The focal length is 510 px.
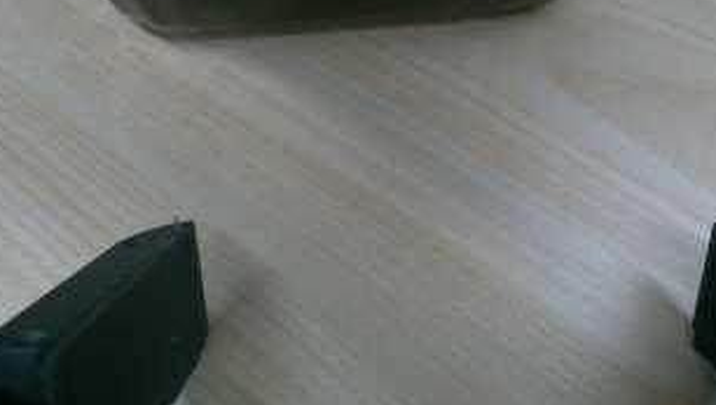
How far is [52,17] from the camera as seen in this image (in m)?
0.143

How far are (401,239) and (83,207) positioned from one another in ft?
0.228

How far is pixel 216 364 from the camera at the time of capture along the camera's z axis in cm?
9.8

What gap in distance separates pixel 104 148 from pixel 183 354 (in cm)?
6.4

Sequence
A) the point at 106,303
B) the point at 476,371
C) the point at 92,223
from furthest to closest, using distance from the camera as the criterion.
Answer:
the point at 92,223
the point at 476,371
the point at 106,303

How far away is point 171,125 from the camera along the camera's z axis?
0.406 feet

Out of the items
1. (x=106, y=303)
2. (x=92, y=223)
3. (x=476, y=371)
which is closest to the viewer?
(x=106, y=303)

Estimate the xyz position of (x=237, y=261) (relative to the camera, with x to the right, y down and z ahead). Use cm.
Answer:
(-2.4, 1.2, 10.7)

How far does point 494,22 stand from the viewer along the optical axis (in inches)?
5.13

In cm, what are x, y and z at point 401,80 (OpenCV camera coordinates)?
(1.1, -3.0, 12.4)

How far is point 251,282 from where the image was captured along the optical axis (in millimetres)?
104

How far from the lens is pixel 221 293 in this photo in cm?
10.4

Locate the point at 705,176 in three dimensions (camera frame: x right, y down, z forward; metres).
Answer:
(0.077, -0.006, 0.105)

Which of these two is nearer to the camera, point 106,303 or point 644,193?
point 106,303

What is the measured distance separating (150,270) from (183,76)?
0.073m

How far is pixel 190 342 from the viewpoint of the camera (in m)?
0.082

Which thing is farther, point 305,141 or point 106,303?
point 305,141

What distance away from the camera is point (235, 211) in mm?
112

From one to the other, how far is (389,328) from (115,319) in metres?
0.050

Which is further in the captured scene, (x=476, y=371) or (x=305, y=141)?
(x=305, y=141)

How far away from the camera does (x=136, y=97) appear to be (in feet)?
0.421

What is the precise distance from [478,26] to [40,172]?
0.110 meters

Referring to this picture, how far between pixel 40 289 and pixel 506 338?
0.305 feet
